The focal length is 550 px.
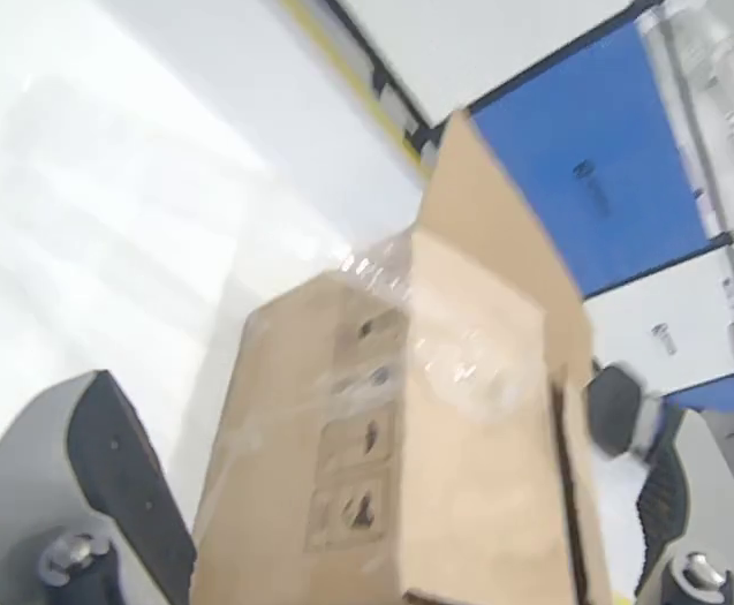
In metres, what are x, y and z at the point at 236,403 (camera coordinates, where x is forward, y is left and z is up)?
(0.378, 0.089, -0.070)

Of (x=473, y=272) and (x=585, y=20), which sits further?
(x=585, y=20)

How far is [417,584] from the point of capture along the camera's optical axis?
0.702 feet

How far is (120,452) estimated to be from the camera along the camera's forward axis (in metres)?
0.103

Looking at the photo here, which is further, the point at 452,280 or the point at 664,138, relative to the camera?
the point at 664,138

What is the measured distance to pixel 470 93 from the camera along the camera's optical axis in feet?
8.321

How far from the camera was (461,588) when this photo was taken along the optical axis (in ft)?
0.748

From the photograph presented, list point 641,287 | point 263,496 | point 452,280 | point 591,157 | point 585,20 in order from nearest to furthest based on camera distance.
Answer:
1. point 263,496
2. point 452,280
3. point 585,20
4. point 591,157
5. point 641,287

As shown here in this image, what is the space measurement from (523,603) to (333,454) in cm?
12.2

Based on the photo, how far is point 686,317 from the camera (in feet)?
10.975

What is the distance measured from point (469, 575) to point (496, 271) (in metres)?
0.245

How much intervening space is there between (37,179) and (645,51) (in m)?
2.537

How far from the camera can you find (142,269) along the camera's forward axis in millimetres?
381

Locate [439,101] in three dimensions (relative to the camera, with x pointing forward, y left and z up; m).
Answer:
(2.564, -0.324, 0.878)

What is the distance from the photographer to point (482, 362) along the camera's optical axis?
1.087ft

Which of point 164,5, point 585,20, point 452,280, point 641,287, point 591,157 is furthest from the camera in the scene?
point 641,287

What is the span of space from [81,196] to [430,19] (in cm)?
224.1

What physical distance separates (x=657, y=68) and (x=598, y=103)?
0.257m

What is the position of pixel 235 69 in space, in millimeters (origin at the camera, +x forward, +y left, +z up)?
(1750, 388, 683)

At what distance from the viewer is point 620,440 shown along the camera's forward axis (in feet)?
1.033

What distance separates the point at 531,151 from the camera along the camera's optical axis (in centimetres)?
268.9

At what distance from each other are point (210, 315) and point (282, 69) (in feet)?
5.766

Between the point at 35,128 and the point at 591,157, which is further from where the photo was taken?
the point at 591,157
